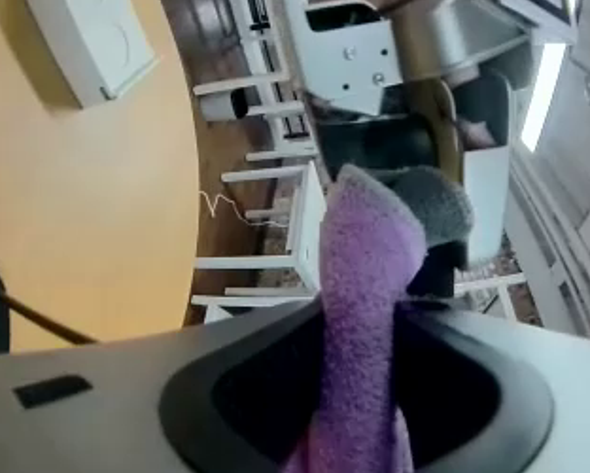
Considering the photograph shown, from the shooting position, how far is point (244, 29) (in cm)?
229.4

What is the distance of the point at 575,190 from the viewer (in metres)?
1.680

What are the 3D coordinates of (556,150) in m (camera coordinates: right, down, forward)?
(2.383, -0.659, 1.830)

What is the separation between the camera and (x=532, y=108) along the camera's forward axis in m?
1.367

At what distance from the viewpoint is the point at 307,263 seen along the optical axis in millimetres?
1746

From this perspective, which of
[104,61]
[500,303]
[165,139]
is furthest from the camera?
[500,303]

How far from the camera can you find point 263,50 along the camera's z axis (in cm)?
265.5

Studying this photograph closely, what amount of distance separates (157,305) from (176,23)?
74.27 inches

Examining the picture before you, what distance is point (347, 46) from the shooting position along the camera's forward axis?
10.9cm

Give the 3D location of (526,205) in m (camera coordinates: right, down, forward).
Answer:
(2.150, -0.179, 2.121)

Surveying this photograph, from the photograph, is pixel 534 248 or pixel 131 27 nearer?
pixel 131 27

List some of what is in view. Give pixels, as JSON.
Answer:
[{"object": "cloth", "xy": [360, 362]}, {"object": "white box", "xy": [89, 16]}]

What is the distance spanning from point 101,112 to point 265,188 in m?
2.669

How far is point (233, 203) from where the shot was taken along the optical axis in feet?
7.964

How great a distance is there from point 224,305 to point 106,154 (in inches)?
57.33

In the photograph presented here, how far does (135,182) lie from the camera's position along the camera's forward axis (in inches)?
20.16

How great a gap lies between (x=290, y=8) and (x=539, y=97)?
6.851 feet

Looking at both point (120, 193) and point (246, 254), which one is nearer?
point (120, 193)
